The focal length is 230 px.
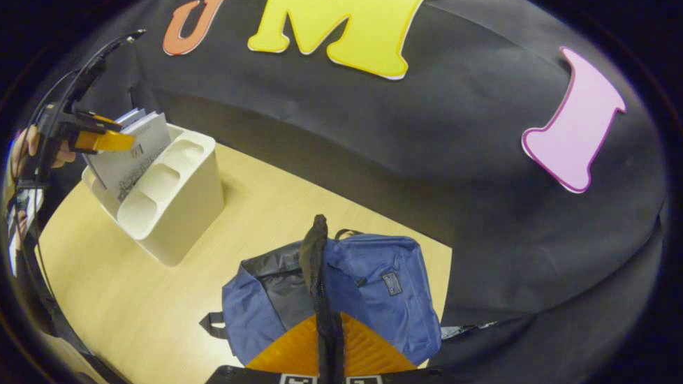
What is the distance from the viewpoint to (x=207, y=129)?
0.510m

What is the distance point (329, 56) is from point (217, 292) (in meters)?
0.540

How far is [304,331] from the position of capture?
10.0cm

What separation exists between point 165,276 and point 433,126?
61.8 cm

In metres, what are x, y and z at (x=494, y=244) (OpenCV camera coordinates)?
(0.368, 0.126, 0.424)

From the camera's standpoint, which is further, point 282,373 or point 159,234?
point 159,234

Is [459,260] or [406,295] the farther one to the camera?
[459,260]

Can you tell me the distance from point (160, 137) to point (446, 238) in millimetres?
727

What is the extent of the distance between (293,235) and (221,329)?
10.81 inches

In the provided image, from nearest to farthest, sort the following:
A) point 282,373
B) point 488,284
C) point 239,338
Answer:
point 282,373, point 239,338, point 488,284

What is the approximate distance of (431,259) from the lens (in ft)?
1.591

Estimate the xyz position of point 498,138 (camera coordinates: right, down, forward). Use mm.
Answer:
(255, -109, 286)

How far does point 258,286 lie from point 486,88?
0.521 m

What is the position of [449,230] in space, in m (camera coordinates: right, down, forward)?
(0.261, 0.097, 0.479)

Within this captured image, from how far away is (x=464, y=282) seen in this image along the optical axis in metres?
0.511

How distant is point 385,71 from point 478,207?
1.124 feet

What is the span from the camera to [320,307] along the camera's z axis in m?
0.115

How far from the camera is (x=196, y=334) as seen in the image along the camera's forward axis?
26.3 cm

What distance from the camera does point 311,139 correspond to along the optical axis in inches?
18.72

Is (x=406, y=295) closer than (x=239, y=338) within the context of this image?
No

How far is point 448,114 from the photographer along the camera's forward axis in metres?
0.311

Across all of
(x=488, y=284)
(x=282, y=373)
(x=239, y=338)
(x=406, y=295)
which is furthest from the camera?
(x=488, y=284)

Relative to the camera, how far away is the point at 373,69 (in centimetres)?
31.5
